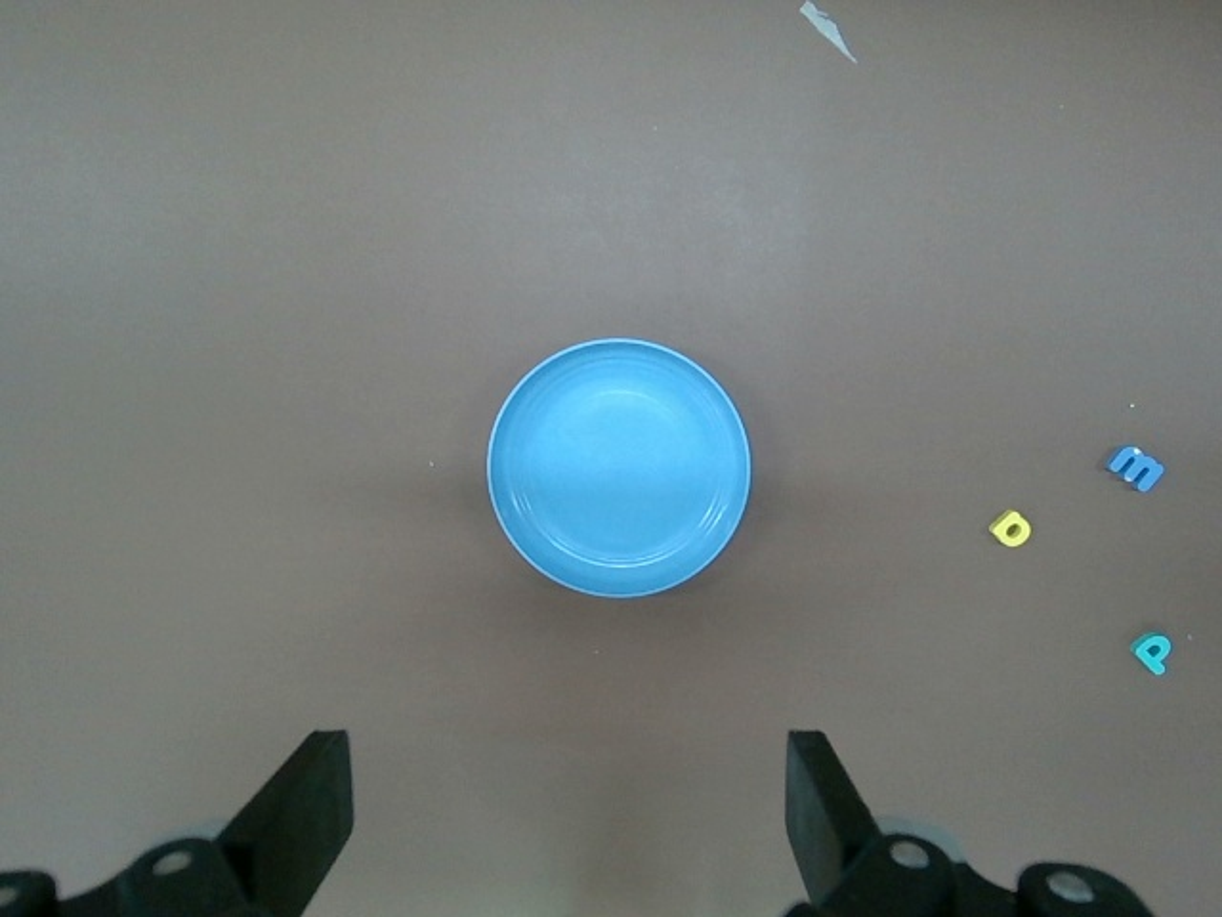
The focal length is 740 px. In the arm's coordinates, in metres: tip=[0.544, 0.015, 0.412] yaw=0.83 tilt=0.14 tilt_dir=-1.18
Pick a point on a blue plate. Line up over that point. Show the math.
Blue plate: at (621, 469)
Going straight down, the gripper lands at: (634, 434)
Gap right in the picture ~ -0.010 m
Gap up in the picture ~ -0.027 m
Picture right, in the arm's axes = (cos(yaw), sin(yaw)) = (cos(0.83), sin(0.83)) = (0.675, 0.738)
Picture up, in the arm's axes = (-sin(yaw), cos(yaw)) = (-0.738, 0.675)
Move = gap right * picture right + gap up * picture up = -0.010 * (0.675, 0.738) + (-0.027) * (-0.738, 0.675) = (0.013, -0.026) m
Target = tip + move = (0.544, 0.015) + (0.013, -0.026) = (0.557, -0.011) m
Distance to move = sqrt(0.013**2 + (-0.026)**2) = 0.029 m
Lined up already (within 0.02 m)? 0.029 >= 0.02, so no
